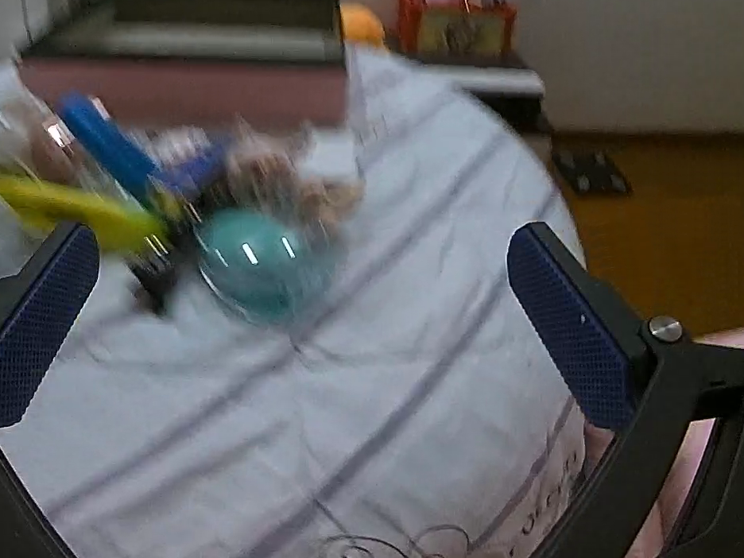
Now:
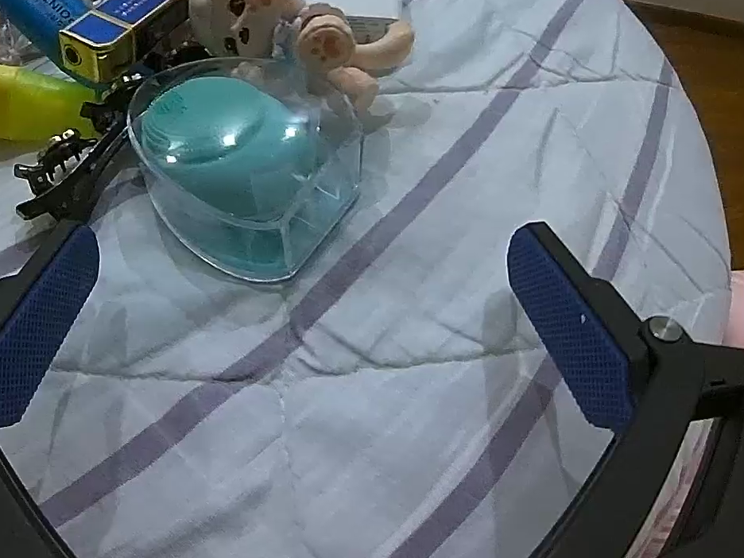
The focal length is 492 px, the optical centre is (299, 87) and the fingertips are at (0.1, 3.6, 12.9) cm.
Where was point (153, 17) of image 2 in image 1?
[206, 177]
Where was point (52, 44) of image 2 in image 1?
[139, 190]
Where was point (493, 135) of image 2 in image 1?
[412, 244]
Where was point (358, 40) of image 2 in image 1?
[331, 199]
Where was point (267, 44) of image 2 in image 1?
[276, 196]
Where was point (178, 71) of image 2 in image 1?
[223, 210]
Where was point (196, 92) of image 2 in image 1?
[237, 222]
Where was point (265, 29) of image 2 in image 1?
[273, 187]
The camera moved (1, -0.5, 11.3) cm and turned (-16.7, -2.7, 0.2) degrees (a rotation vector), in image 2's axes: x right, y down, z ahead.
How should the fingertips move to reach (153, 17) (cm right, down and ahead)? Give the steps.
In image 1: (206, 177)
Lens distortion: small
Without the rotation = (206, 177) rotated by (16.7, 2.7, -0.2) degrees = (231, 33)
Disparity in x = 231 - 153 = 78 px
Pixels from centre = 231 - 299 = -68 px
Depth = (focal length * move right - pixels from centre * move ahead) / disparity = (492 * 1 - (-68) * 11.3) / 78 = (492 - (-768.4)) / 78 = 1260.4 / 78 = 16.2 cm
Right of the camera: about -5.0 cm
Down from the camera: about -2.4 cm
Offset = (right, down, depth) - fingertips = (-5.0, -2.4, 16.2) - (0.1, 3.6, 12.9) = (-5.1, -6.0, 3.3) cm
Between the fingers? no
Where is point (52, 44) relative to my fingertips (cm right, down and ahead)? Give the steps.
In image 1: (139, 190)
Lens distortion: too large to triangulate
Estimated depth: about 15.8 cm
Right of the camera: about -8.8 cm
Down from the camera: about -1.5 cm
Offset = (right, down, depth) - fingertips = (-8.8, -1.5, 15.8) - (0.1, 3.6, 12.9) = (-8.9, -5.1, 2.9) cm
Between the fingers? no
